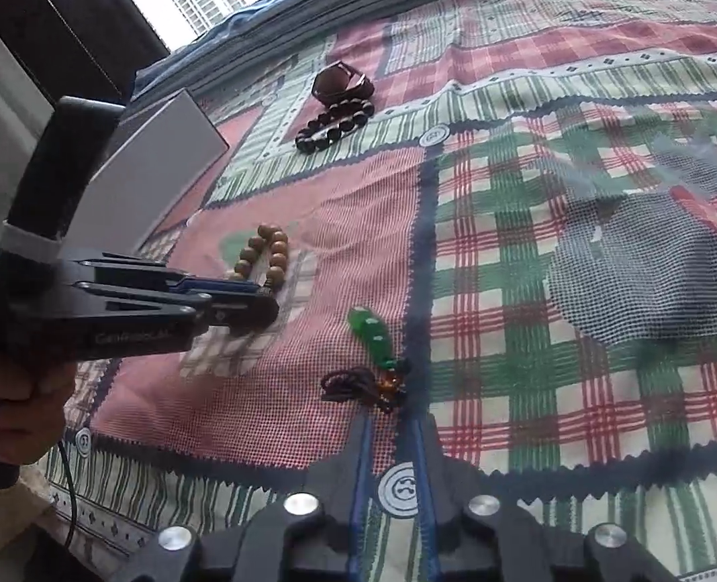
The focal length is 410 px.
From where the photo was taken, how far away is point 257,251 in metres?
0.278

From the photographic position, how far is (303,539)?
0.227 feet

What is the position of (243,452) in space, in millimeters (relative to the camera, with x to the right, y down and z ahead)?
(-56, 76, 181)

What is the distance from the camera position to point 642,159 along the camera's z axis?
0.178m

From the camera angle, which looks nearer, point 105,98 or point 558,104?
point 558,104

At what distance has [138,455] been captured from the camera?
212mm

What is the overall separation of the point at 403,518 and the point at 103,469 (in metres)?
0.214

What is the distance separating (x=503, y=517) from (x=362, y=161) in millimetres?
272

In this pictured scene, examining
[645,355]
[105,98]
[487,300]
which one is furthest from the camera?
[105,98]

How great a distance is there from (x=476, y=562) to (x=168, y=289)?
8.03 inches

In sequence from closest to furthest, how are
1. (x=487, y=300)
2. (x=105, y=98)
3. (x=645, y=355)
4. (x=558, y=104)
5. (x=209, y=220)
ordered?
(x=645, y=355) < (x=487, y=300) < (x=558, y=104) < (x=209, y=220) < (x=105, y=98)

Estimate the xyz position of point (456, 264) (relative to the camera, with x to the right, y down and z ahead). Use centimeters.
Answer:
(4.7, -1.3, 19.4)

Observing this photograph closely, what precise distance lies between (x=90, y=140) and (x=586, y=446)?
206 mm

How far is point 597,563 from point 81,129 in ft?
0.632

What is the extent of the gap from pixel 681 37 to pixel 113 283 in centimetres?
47.7

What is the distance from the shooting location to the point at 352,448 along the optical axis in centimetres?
9.8

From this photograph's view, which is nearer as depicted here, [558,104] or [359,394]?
[359,394]

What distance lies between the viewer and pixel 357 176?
289 mm

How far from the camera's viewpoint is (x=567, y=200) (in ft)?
0.589

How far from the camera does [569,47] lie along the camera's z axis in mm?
283

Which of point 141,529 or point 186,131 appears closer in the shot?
point 141,529

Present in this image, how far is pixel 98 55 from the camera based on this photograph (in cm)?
80.2

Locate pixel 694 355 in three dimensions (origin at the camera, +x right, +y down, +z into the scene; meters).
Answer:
(0.120, 0.022, 0.110)
